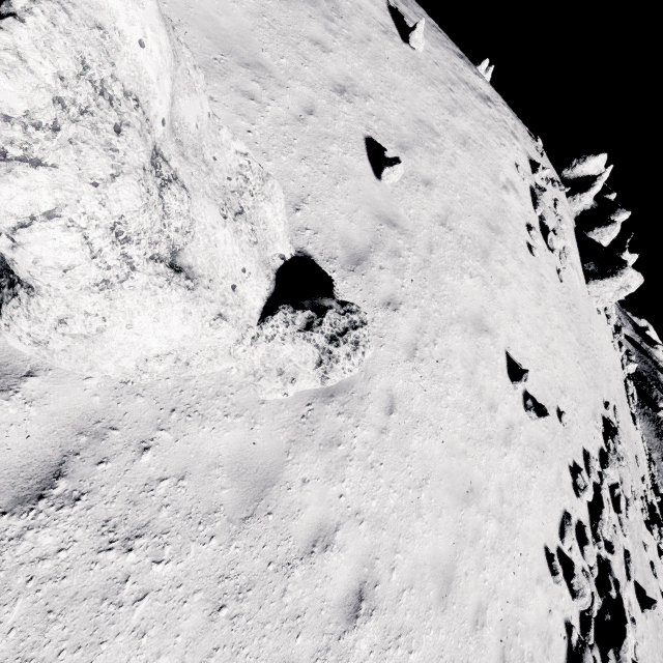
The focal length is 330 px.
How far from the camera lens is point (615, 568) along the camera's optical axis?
38.2ft

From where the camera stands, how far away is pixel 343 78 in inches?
305

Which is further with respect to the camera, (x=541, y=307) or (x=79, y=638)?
(x=541, y=307)

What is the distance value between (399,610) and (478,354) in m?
5.80

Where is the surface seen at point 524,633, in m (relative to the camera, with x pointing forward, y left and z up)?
(6.98, -4.07, -6.36)

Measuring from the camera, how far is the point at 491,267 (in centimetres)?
1047

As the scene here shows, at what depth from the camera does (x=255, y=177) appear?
4.76 meters

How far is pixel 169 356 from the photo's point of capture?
12.1 feet

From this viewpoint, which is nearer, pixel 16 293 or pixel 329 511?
pixel 16 293

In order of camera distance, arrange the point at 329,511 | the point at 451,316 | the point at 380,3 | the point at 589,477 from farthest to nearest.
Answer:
the point at 589,477, the point at 380,3, the point at 451,316, the point at 329,511

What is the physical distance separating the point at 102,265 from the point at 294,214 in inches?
144

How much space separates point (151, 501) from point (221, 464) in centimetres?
79

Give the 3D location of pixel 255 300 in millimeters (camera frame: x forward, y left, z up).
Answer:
(4375, 1005, 403)

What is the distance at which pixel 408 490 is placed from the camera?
19.1 ft

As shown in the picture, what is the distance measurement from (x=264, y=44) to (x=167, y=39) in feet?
15.6

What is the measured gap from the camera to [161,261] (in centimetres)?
320

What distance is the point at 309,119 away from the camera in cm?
668

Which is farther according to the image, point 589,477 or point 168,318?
point 589,477

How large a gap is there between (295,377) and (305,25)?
7937 mm

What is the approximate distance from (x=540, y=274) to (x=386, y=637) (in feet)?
44.9

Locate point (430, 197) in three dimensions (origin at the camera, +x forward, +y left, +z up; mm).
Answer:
(9000, -2686, 3642)

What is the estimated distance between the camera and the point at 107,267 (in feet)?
9.07

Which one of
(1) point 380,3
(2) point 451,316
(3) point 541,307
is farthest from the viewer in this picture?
(3) point 541,307
